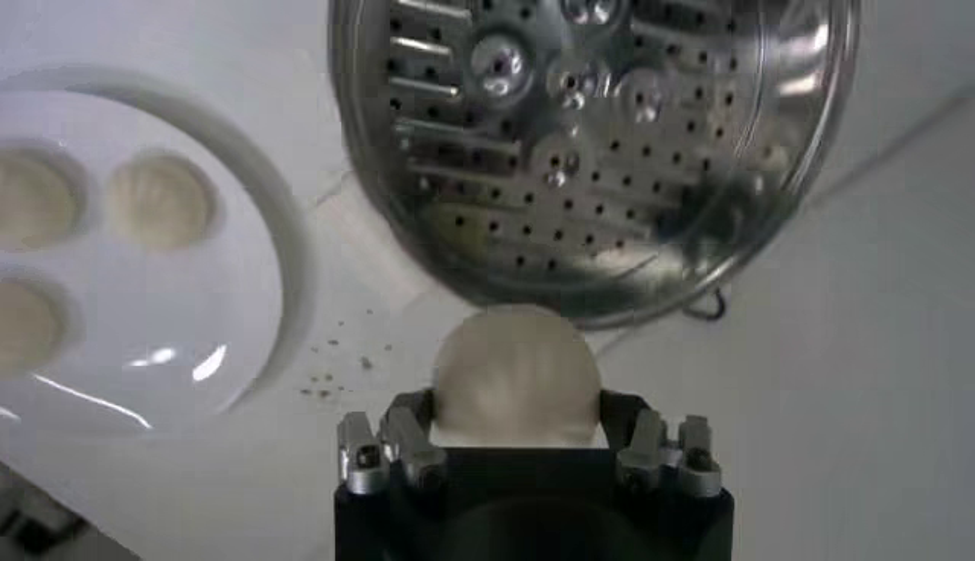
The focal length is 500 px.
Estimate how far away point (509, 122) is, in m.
0.34
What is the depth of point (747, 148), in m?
0.35
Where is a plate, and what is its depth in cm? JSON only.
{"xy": [171, 314], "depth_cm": 47.7}
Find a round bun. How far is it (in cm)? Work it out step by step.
Location: (160, 211)
Edge pixels: (159, 156), (159, 250)
Span in the image = 250 - 156 = 94 px
True span ~ 8.2 cm
Depth = focal length * true span / span in the image = 500 * 8.2 / 94 = 43.6 cm
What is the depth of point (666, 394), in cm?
60.5
